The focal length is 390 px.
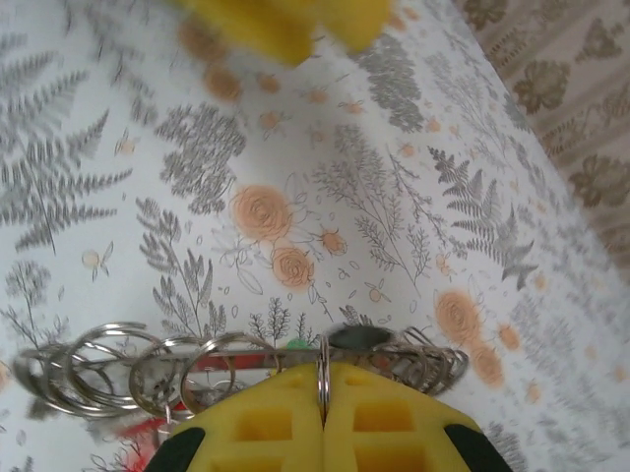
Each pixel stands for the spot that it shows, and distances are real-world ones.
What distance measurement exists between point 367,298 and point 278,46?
0.581ft

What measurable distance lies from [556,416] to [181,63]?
0.40m

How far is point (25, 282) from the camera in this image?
0.18m

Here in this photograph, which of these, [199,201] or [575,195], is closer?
[199,201]

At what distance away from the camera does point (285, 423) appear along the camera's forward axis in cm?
7.1

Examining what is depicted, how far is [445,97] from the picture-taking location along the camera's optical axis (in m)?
0.42

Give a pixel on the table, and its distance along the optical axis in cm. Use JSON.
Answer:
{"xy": [118, 147], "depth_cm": 23.1}

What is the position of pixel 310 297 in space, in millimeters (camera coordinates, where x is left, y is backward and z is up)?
(5, -251, -40)

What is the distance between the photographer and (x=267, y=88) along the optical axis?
0.30m

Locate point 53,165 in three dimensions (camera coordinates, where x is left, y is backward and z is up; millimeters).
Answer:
(146, -211, 39)

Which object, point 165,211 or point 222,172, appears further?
point 222,172

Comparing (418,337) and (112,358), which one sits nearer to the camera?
(112,358)

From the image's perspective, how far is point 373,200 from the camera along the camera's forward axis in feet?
1.01

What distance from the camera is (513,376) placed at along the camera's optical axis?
30.5 centimetres

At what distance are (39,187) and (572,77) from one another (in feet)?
1.81

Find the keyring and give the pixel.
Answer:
(148,369)

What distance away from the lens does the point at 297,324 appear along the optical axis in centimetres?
24.0

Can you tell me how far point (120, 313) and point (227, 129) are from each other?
14.3cm

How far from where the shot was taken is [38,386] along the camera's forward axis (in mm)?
171
